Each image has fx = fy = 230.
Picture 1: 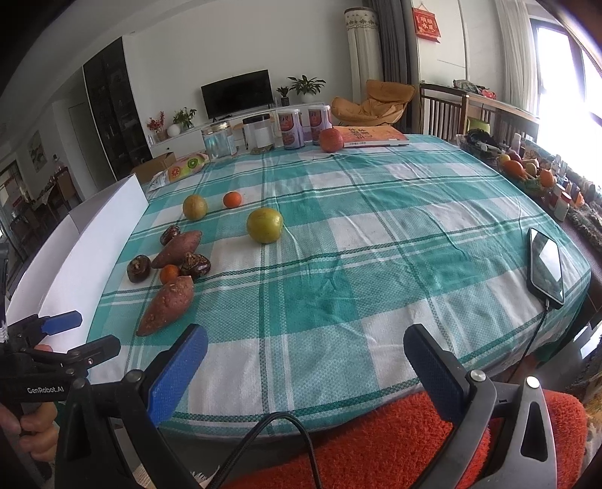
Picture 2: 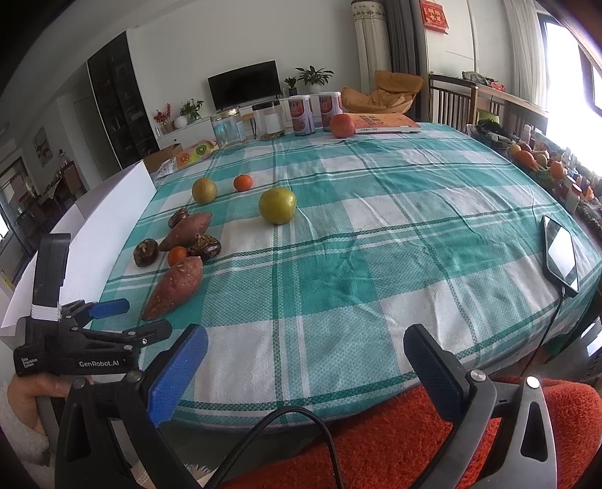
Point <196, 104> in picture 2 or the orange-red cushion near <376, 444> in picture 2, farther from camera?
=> Point <196, 104> in picture 2 is the more distant one.
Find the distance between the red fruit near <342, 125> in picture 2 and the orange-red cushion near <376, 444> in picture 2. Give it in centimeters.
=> About 61.4 centimeters apart.
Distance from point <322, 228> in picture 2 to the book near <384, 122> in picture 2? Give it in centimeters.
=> Around 49.5 centimeters, point to point.
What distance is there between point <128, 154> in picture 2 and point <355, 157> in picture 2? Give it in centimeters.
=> It comes to 358.4 centimeters.
